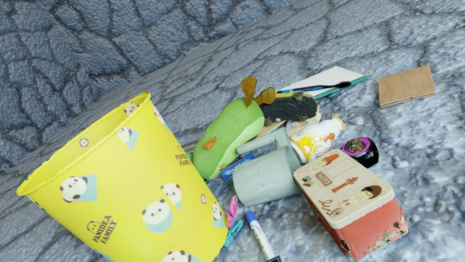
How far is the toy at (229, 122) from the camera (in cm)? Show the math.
Opposite edges: (271, 87), (204, 179)
Actual span ≈ 22.9 cm
Span in the image = √((271 - 204)² + (179 - 87)²) = 114 px
Focal length ≈ 330 px
Depth = focal length × actual span / span in the image = 330 × 22.9 / 114 = 66.3 cm
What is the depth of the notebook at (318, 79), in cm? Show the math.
Opposite edges: (278, 90), (368, 77)
Actual span ≈ 23.3 cm
Span in the image = √((368 - 278)² + (90 - 77)²) = 91 px
Depth = focal length × actual span / span in the image = 330 × 23.3 / 91 = 84.5 cm
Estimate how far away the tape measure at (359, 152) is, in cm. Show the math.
Opposite edges: (347, 141), (377, 162)
Actual span ≈ 6.1 cm
Span in the image = √((377 - 347)² + (162 - 141)²) = 37 px
Depth = focal length × actual span / span in the image = 330 × 6.1 / 37 = 54.4 cm
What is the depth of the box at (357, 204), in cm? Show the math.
Opposite edges: (324, 153), (381, 246)
Actual span ≈ 15.1 cm
Span in the image = √((381 - 324)² + (246 - 153)²) = 109 px
Depth = focal length × actual span / span in the image = 330 × 15.1 / 109 = 45.7 cm
